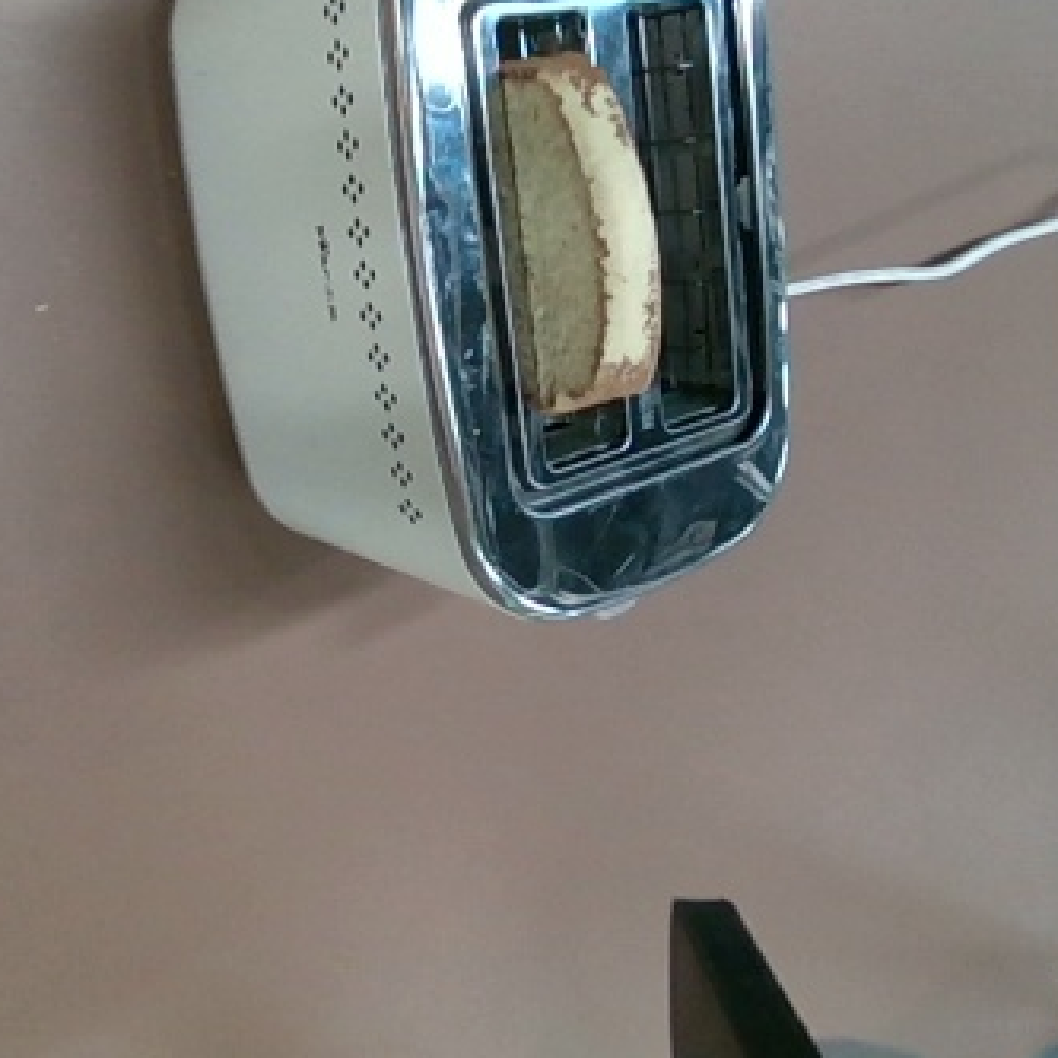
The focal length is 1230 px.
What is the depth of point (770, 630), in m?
0.73
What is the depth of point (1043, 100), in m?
0.81
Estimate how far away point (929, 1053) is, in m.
0.90
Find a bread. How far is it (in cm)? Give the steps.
Pixel: (570, 185)
Endpoints: (561, 54), (597, 405)
Size in the image = √((597 - 561)² + (405 - 54)²) = 353 px
Physical size ≈ 10.0 cm
Depth = focal length · physical size / size in the image = 1230 · 10.0 / 353 = 34.8 cm
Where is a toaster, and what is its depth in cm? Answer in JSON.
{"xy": [344, 30], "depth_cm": 36.0}
